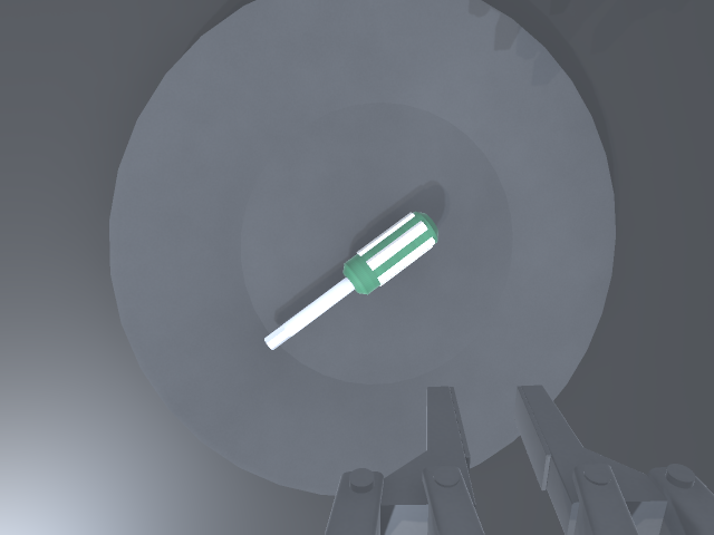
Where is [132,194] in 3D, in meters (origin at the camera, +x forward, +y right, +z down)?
(0.209, -0.085, -0.028)

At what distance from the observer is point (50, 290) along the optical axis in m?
0.22

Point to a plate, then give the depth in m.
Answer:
(319, 181), 0.239 m

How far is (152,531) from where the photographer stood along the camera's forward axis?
0.25m

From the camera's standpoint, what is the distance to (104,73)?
217 mm

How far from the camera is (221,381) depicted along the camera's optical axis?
232 millimetres

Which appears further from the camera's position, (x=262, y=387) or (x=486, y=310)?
(x=486, y=310)

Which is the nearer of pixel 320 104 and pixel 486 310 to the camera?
pixel 320 104

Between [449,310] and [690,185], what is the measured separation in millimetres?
157

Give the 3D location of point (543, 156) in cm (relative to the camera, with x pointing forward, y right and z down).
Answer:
(25.4, 9.0, -5.3)

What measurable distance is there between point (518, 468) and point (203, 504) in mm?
163

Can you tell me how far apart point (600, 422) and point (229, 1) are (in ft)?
0.93

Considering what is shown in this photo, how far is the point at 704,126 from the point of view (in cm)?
28.7

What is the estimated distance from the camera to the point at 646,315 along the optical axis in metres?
0.29

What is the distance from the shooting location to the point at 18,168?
0.707 ft

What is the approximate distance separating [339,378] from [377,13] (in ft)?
0.53

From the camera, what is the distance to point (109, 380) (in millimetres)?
234

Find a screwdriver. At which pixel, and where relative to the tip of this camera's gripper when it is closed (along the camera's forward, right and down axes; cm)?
(368,269), offset (10.3, -2.5, -3.1)
